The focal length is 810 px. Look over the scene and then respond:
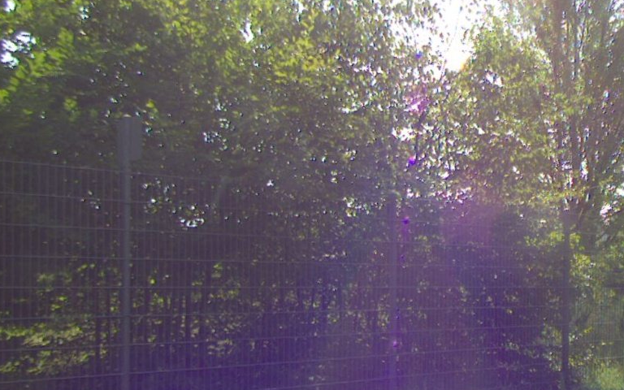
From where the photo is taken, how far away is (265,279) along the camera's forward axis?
7946 millimetres

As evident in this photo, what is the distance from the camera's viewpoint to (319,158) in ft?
23.2

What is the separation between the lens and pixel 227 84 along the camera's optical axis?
6.71m

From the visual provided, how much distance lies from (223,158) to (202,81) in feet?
1.94

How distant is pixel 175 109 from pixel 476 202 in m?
3.52

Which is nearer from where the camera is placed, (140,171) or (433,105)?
(140,171)

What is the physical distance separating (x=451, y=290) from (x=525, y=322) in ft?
2.82

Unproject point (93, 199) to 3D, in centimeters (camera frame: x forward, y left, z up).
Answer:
(715, 184, -5)

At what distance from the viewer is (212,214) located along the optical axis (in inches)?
312

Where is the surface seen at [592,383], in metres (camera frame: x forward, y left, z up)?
(7.86, -2.87, -1.84)

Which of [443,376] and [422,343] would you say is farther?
[443,376]

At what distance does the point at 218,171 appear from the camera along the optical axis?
24.8ft

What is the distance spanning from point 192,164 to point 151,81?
43.3 inches

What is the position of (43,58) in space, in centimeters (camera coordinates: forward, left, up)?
(562, 173, 85)

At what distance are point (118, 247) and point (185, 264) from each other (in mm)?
560

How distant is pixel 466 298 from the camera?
8.91 m

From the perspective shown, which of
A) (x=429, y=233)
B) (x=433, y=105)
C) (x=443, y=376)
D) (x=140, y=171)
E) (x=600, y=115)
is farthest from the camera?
(x=600, y=115)

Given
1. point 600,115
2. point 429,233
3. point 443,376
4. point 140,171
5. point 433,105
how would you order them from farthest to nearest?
point 600,115
point 429,233
point 433,105
point 443,376
point 140,171

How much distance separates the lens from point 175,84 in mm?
7579

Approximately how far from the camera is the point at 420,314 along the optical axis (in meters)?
8.92

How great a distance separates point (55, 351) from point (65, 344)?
4.34 ft

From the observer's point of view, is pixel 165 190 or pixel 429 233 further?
pixel 429 233

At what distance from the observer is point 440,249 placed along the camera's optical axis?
9345 millimetres
